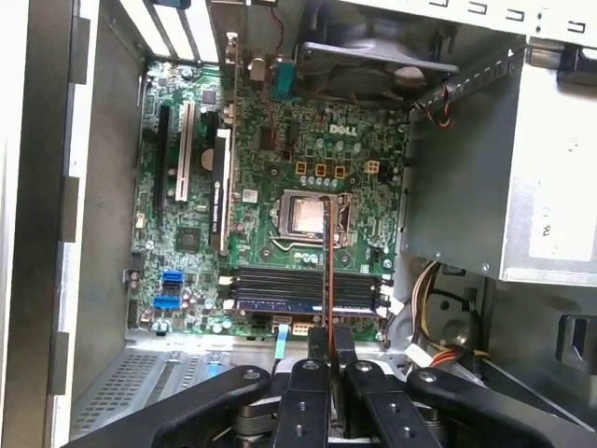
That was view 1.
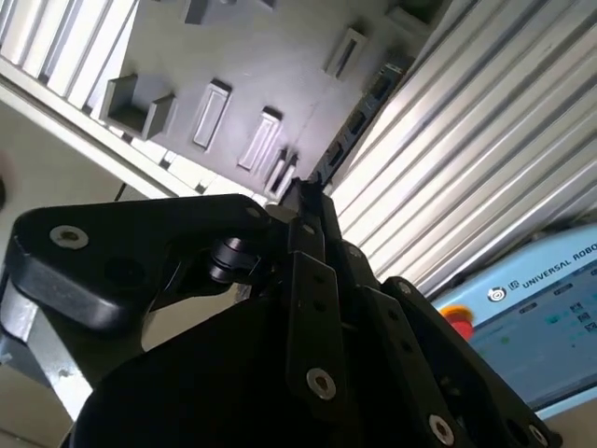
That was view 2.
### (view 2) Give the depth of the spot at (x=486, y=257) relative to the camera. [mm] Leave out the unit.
375

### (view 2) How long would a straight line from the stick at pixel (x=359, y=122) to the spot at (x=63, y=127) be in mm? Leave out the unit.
297

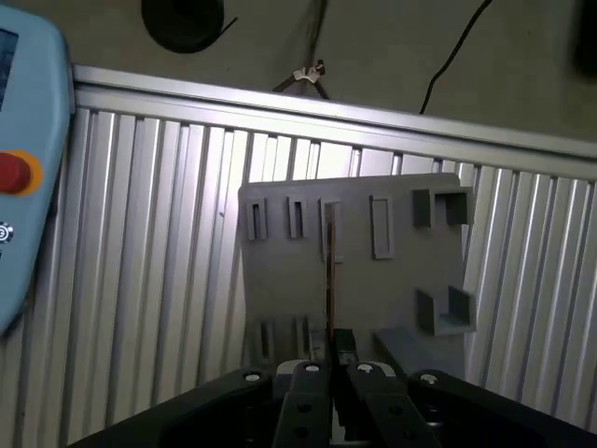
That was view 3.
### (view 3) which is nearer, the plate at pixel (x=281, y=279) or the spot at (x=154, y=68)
plate at pixel (x=281, y=279)

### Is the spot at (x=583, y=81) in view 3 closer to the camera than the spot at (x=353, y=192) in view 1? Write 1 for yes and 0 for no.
0

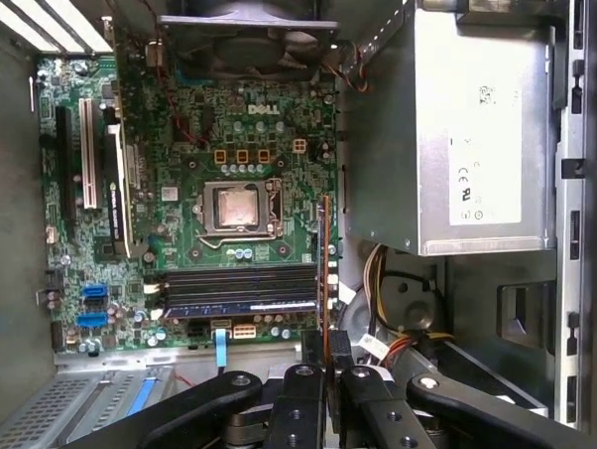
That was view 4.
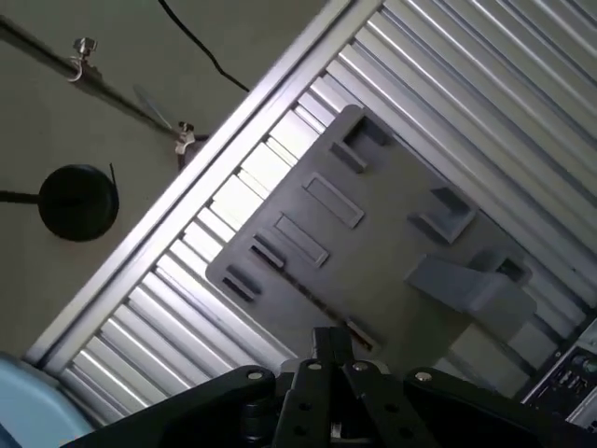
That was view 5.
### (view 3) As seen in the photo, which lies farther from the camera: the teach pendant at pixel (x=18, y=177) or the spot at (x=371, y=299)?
spot at (x=371, y=299)

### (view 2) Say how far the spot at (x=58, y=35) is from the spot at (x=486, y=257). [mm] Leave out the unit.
438

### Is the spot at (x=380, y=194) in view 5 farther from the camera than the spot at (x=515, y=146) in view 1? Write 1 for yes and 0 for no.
1

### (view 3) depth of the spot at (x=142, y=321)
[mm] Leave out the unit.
337

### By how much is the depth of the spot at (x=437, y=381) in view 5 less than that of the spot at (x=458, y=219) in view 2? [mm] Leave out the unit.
241

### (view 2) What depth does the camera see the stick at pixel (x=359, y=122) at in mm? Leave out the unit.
159

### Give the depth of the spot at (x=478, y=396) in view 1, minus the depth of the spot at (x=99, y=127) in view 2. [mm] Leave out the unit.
-235

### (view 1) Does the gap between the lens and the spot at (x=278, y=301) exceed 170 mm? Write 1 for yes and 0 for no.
1

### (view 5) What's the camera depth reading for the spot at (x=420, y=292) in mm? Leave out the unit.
336

